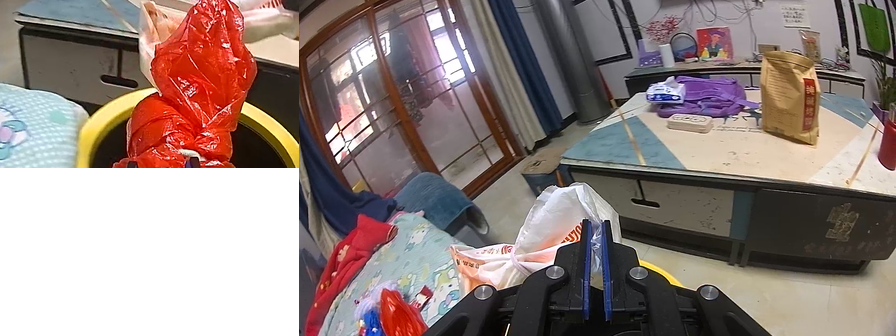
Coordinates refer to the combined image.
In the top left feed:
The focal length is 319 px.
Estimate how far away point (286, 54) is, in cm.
77.8
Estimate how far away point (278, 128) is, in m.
0.391
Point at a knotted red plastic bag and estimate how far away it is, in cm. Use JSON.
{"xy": [193, 124], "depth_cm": 13.8}
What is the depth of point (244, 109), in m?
0.418
